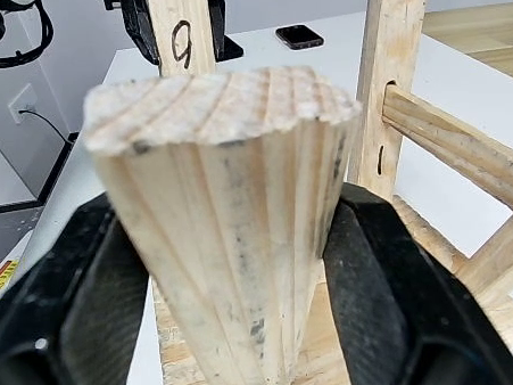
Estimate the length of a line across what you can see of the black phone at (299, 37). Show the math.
True span ≈ 9.4 cm
Edge pixels: (278, 37), (321, 37)
Apparent span = 321 − 278 = 43 px
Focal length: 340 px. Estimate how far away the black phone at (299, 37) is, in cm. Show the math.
Distance from the camera = focal length × true span / apparent span = 340 × 9.4 / 43 = 74.3 cm
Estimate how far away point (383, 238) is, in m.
0.06
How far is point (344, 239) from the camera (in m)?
0.07
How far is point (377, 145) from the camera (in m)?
0.24
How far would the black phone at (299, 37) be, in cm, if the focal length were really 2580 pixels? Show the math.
Distance from the camera = focal length × true span / apparent span = 2580 × 9.4 / 43 = 564.0 cm
